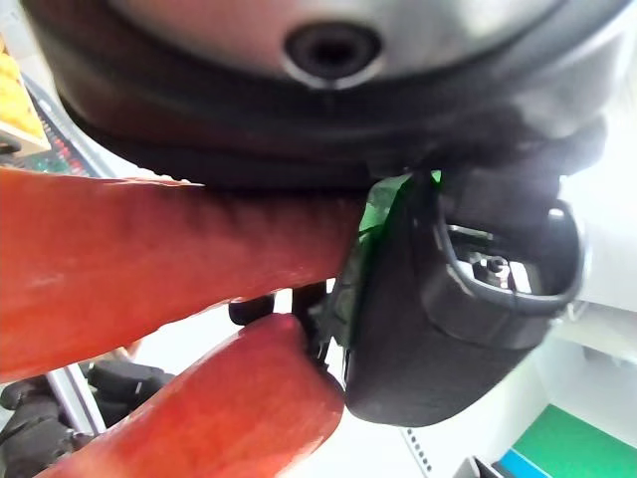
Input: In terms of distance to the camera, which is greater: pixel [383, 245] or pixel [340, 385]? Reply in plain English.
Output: Pixel [340, 385] is farther.
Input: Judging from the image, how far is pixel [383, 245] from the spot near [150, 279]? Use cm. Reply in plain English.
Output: Approximately 4.7 cm.
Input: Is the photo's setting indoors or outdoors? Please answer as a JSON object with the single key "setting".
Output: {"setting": "indoors"}
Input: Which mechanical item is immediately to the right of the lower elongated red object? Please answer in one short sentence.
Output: A black gripper part is immediately to the right of the lower elongated red object.
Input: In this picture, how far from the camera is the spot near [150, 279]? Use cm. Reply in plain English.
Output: About 5.6 cm from the camera.
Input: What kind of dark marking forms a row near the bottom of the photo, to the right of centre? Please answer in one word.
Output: Dots
